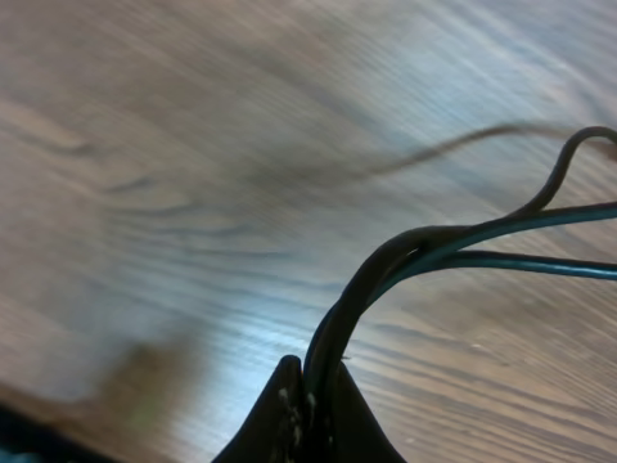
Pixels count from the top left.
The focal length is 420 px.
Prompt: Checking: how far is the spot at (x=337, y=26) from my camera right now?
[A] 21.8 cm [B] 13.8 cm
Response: [A] 21.8 cm

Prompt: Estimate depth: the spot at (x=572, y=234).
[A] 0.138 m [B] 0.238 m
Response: [B] 0.238 m

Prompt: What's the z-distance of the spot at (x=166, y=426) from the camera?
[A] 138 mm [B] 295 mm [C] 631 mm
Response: [B] 295 mm

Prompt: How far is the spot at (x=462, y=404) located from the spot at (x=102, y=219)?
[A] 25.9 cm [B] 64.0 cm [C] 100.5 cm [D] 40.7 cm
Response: [A] 25.9 cm

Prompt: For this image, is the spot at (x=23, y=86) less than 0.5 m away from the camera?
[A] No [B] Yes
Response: [B] Yes

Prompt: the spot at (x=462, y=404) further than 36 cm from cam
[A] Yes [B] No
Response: [B] No

